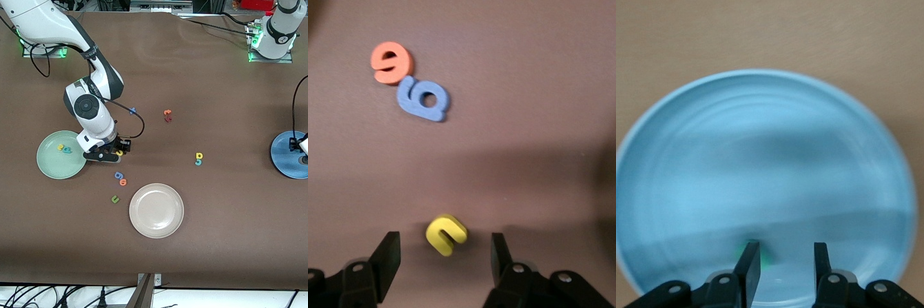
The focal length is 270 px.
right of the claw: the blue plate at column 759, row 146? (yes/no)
no
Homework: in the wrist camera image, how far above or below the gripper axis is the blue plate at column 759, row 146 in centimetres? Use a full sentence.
The gripper-frame vertical offset from the gripper line to the blue plate at column 759, row 146 comes out to 6.7 centimeters up.
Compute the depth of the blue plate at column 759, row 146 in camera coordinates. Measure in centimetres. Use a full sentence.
The camera's distance to the blue plate at column 759, row 146 comes out to 17.9 centimeters.
